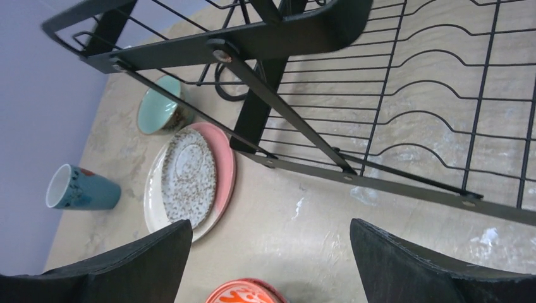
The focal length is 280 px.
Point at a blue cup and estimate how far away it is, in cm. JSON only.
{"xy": [81, 190], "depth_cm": 49.8}
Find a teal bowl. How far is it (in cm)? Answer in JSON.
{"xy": [166, 123], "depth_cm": 45.1}
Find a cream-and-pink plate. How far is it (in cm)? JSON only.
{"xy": [157, 221], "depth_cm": 46.7}
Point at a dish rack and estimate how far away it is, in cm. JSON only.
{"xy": [359, 121], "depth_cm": 31.9}
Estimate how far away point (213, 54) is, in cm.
11.1
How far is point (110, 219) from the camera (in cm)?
56.1
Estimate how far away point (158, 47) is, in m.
0.132
